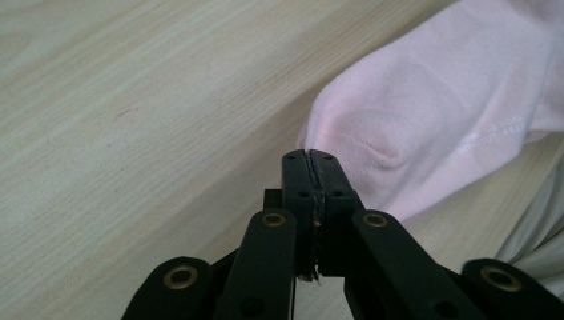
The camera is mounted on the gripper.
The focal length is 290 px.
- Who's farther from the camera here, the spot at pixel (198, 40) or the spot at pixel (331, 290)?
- The spot at pixel (198, 40)
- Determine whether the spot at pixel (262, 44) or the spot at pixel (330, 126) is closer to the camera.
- The spot at pixel (330, 126)
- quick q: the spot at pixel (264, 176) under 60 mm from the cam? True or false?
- False
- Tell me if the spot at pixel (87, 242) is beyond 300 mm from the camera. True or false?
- False
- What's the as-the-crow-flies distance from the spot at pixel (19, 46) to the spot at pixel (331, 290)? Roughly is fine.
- 186 mm
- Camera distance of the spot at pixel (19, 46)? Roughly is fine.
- 136 mm
